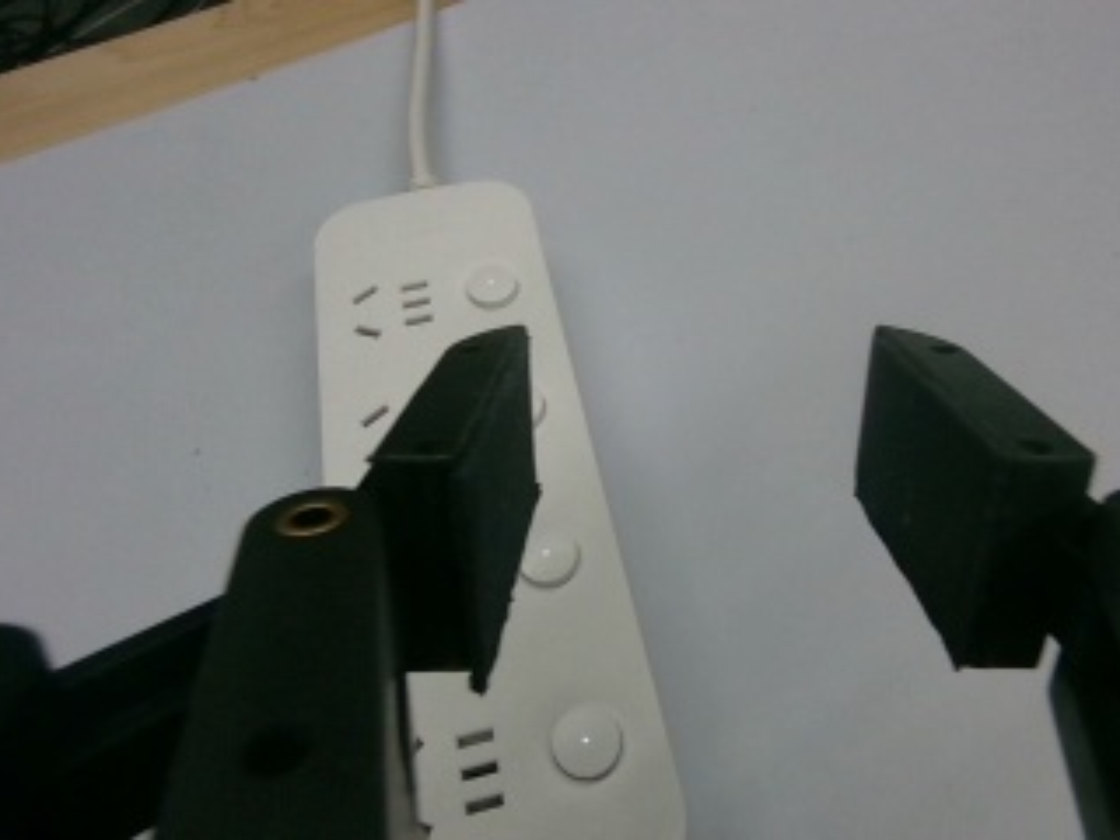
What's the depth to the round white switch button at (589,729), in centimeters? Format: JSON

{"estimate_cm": 15.6}

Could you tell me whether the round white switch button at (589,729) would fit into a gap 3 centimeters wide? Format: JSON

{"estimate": true}

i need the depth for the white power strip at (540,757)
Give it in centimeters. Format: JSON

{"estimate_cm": 15.5}

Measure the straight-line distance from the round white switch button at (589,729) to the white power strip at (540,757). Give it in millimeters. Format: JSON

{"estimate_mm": 11}

